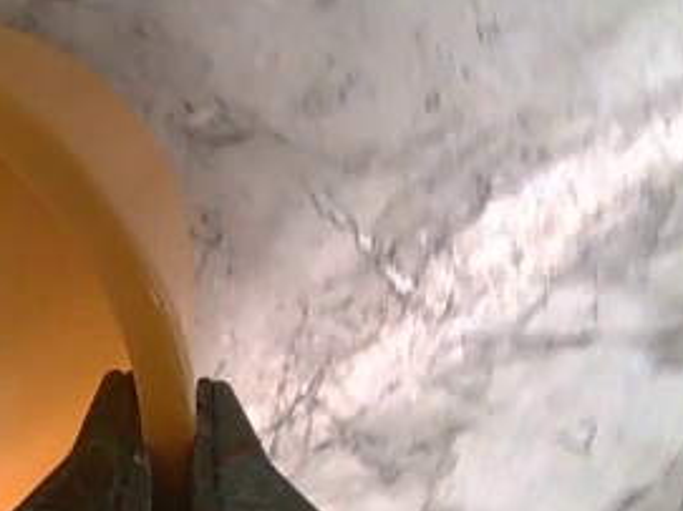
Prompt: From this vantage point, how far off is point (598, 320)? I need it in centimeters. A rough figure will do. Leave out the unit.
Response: 19

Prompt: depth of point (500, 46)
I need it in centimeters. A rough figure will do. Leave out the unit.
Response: 18

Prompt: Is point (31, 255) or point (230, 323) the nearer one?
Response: point (31, 255)

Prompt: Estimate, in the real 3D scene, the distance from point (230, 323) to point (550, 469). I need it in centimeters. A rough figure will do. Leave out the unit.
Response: 7

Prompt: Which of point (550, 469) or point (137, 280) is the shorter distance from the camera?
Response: point (137, 280)

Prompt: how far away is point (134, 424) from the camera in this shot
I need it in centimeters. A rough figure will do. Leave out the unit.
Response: 12

